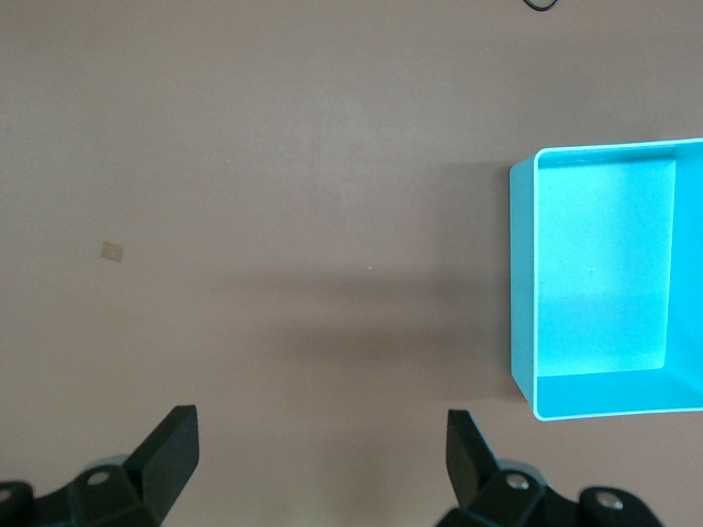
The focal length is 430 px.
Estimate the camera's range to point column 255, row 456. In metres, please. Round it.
From where the picture was taken, point column 255, row 456 is about 0.62 metres away.
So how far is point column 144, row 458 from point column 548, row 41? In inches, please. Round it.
In the real scene, point column 144, row 458 and point column 548, row 41 are separated by 25 inches, point to point.
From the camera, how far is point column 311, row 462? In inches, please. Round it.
The distance between the lens and point column 311, row 462 is 25 inches.
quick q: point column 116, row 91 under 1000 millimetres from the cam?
yes
